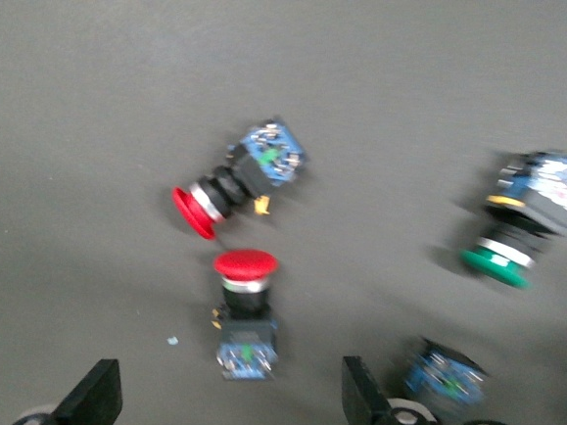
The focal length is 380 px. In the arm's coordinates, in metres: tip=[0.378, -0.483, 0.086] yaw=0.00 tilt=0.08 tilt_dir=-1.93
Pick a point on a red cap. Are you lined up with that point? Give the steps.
Red cap: pixel (189, 208)
Where the gripper would land: (242, 323)
Gap right in the image ≈ -0.029 m
Gap up in the image ≈ 0.071 m
Image right, in the arm's axes = (cos(yaw), sin(yaw)) = (cos(0.00), sin(0.00)) = (1.000, 0.000)
Image up, in the arm's axes = (-sin(yaw), cos(yaw)) = (0.000, 1.000)
Move = gap right × image right + gap up × image up = -0.029 × (1.000, 0.000) + 0.071 × (0.000, 1.000) = (-0.029, 0.071) m
Goal = tip + move = (0.378, -0.483) + (-0.029, 0.071) = (0.349, -0.412) m
Length of the move = √((-0.029)² + 0.071²) = 0.077 m
Lined up (within 0.02 m)? 0.077 ≥ 0.02, so no
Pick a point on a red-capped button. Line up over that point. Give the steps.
Red-capped button: pixel (239, 264)
Where the gripper would land: (242, 323)
Gap right in the image ≈ -0.001 m
Gap up in the image ≈ 0.037 m
Image right, in the arm's axes = (cos(yaw), sin(yaw)) = (cos(0.00), sin(0.00)) = (1.000, 0.000)
Image up, in the arm's axes = (-sin(yaw), cos(yaw)) = (0.000, 1.000)
Move = gap right × image right + gap up × image up = -0.001 × (1.000, 0.000) + 0.037 × (0.000, 1.000) = (-0.001, 0.037) m
Goal = tip + move = (0.378, -0.483) + (-0.001, 0.037) = (0.377, -0.446) m
Length of the move = √((-0.001)² + 0.037²) = 0.037 m
Already lined up (within 0.02 m)? 0.037 ≥ 0.02, so no
